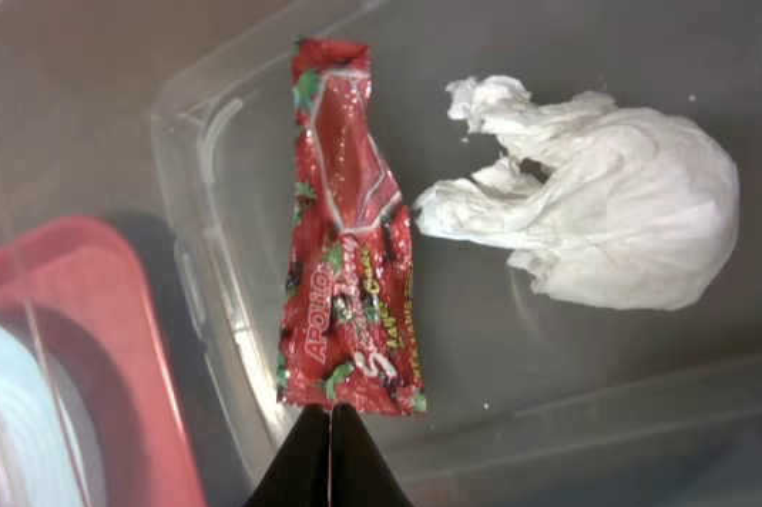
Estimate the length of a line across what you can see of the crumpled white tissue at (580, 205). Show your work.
Actual size ≈ 6.7 cm
Endpoints: (555, 298), (610, 97)
Size in pixels = sqrt((610 - 555)^2 + (298 - 97)^2) = 208 px
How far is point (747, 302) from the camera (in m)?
0.14
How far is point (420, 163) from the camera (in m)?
0.18
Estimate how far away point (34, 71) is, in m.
0.25
